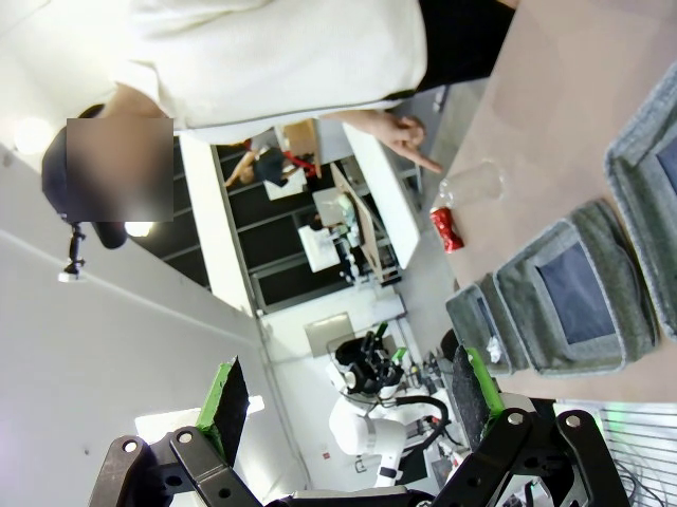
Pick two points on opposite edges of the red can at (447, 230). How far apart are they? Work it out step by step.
True size ≈ 12.0 cm
Endpoints: (437, 207), (455, 249)
Apparent size = √((455 − 437)² + (249 − 207)²) = 46 px
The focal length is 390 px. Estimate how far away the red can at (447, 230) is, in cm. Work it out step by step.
Distance from the camera = focal length × true size / apparent size = 390 × 12.0 / 46 = 101.7 cm
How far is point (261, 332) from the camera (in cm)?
543.5
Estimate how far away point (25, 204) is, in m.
1.606
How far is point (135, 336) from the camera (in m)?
2.442
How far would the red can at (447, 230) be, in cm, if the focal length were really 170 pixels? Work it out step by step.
Distance from the camera = focal length × true size / apparent size = 170 × 12.0 / 46 = 44.3 cm
